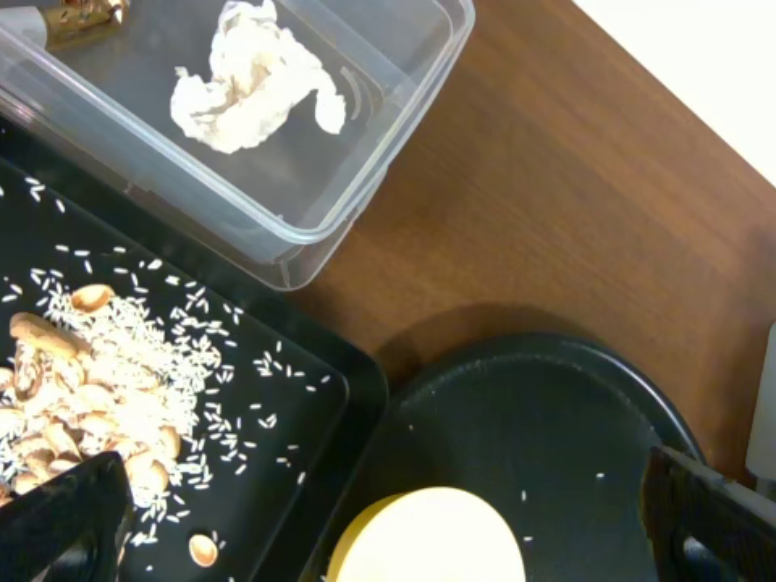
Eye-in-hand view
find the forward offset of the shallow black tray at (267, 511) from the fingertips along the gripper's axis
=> 14.3 centimeters
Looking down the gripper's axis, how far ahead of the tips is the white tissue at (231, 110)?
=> 23.6 centimeters
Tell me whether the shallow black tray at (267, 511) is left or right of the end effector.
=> Left
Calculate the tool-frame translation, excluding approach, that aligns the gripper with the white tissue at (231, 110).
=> Left 8.8 centimeters; up 3.5 centimeters
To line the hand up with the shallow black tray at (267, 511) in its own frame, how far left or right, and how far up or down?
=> Left 6.9 centimeters; down 17.2 centimeters
